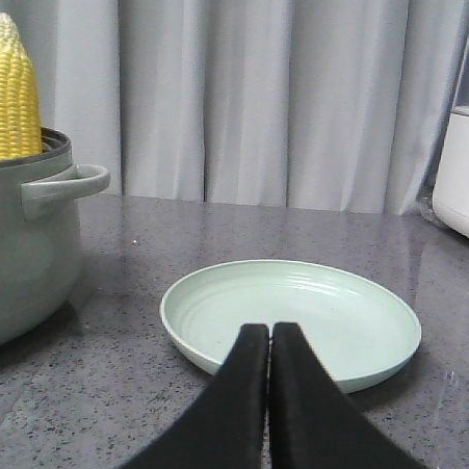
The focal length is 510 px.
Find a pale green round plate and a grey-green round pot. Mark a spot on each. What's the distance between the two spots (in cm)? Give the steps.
Pale green round plate: pixel (361, 331), depth ≈ 41.4 cm
Grey-green round pot: pixel (9, 235), depth ≈ 32.4 cm
Offset in the image plane ≈ 24.8 cm
Depth offset = 41.4 - 32.4 = 9.0 cm
Total distance = sqrt(offset in the image plane^2 + depth offset^2) = sqrt(24.8^2 + 9.0^2) = 26.4 cm
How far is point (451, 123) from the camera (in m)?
0.709
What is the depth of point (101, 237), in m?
0.603
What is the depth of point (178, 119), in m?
0.764
